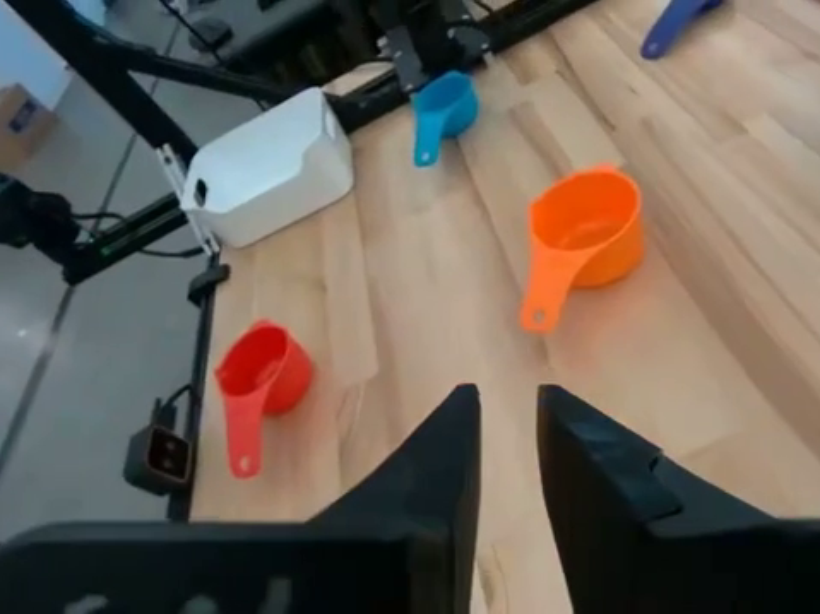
(1) The orange cup at (586,212) on the left side of the tool? (yes/no)
Solution: No
(2) Robot, how far forward along the tool axis is the orange cup at (586,212) from your fingertips? (Unit: m) Reply in plain English.
Solution: About 0.359 m, forward only.
